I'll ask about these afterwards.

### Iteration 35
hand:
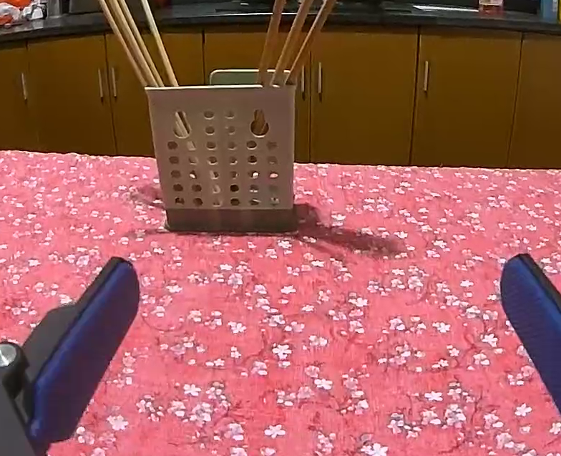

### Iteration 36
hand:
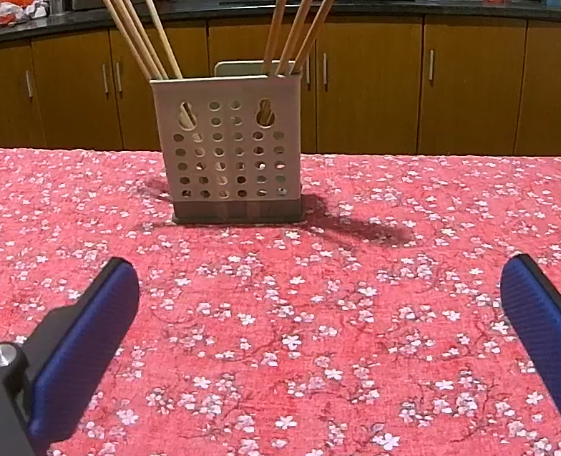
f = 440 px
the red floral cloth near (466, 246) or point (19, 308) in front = Point (19, 308)
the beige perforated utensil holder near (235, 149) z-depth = 15.2 inches
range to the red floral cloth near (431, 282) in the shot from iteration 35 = 13.7 inches
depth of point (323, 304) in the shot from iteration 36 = 12.6 inches
